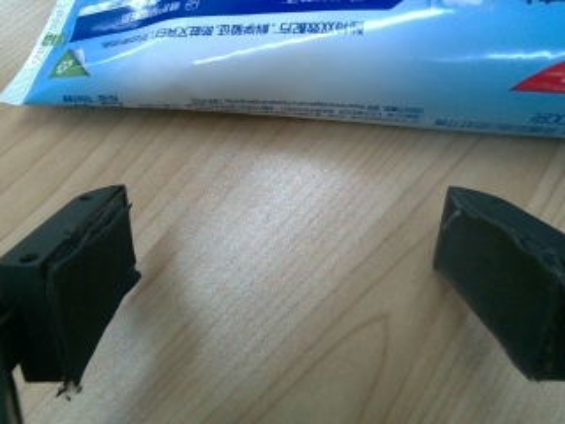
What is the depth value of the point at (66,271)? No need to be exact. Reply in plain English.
Around 7 centimeters.
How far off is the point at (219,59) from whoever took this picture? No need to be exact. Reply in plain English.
I'd say 11 centimeters.
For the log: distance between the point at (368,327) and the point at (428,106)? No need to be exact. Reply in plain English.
Somewhere around 6 centimeters.
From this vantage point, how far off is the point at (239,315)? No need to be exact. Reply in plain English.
About 10 centimeters from the camera.
